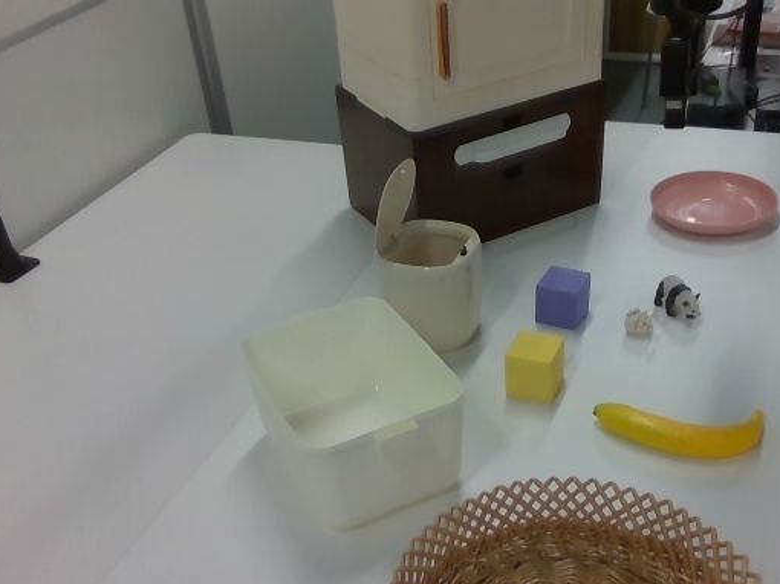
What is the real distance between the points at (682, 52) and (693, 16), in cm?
4.2
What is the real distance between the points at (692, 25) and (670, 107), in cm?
8.4
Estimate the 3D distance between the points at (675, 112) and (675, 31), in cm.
8.2
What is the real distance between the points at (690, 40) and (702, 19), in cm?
9.4
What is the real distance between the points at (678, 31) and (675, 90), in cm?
6.1
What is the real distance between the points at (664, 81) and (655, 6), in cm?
8.0
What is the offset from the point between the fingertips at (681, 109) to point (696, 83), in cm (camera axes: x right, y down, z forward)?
2.3, -3.5, 2.0
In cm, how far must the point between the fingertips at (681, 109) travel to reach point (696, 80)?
4.7
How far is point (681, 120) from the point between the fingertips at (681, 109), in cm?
5.1
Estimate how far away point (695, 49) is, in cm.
97.9
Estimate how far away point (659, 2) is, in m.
0.961
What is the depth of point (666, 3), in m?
0.956
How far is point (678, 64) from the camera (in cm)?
95.3
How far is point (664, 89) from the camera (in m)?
0.970
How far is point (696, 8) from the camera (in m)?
0.948
